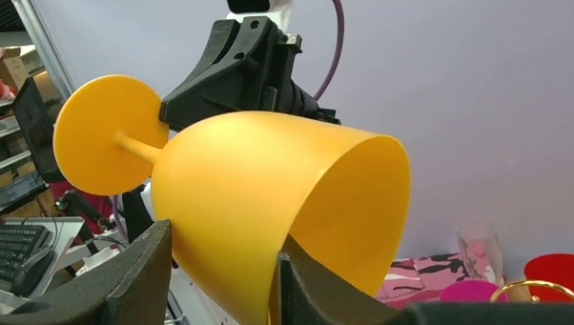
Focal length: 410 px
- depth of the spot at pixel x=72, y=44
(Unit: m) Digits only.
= 0.829
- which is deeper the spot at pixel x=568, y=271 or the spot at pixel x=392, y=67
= spot at pixel x=392, y=67
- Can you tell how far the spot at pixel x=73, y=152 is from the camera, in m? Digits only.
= 0.212
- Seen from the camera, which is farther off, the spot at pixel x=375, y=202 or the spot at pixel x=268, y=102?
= spot at pixel x=268, y=102
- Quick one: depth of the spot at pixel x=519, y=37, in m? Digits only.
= 0.756
